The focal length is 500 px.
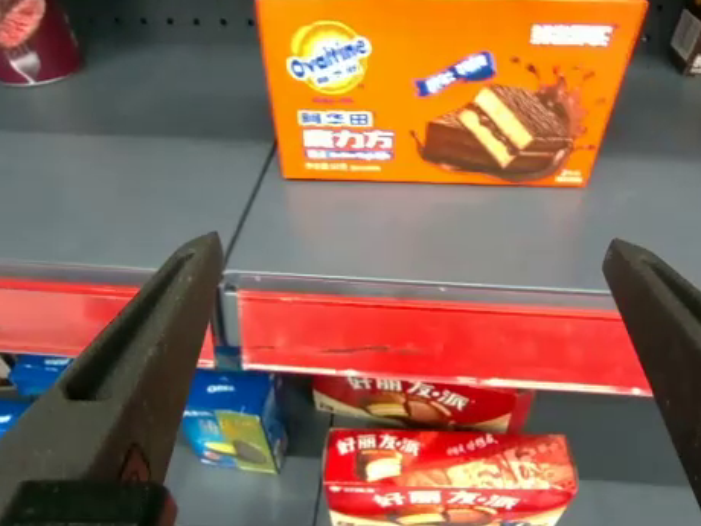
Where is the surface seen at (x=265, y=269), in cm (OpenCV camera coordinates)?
(-4.0, 0.3, 24.4)

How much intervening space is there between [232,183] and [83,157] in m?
0.109

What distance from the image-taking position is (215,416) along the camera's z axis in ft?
1.658

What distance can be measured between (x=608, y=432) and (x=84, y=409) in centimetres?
63.4

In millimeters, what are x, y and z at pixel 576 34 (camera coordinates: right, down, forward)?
(104, -105, 222)

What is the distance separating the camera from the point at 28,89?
41.0 cm

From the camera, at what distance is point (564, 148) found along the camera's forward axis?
0.259 metres

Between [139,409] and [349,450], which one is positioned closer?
[139,409]

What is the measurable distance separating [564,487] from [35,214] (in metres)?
0.469

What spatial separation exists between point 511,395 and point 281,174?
0.355 meters

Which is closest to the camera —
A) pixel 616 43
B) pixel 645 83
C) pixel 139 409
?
pixel 139 409

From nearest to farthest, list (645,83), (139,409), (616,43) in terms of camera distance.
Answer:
(139,409) < (616,43) < (645,83)

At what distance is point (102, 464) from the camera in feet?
0.229

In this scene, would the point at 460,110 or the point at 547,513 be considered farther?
the point at 547,513

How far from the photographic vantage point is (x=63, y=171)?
32.1 cm

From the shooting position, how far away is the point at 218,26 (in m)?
0.456

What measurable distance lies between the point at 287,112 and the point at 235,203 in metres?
0.059

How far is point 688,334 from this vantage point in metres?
0.086

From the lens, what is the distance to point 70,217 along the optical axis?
286 mm

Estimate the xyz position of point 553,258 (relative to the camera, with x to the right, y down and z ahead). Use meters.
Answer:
(0.099, -0.002, 0.237)

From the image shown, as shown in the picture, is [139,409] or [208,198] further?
[208,198]

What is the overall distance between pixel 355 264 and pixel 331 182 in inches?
2.81

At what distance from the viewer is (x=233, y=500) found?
1.815 ft
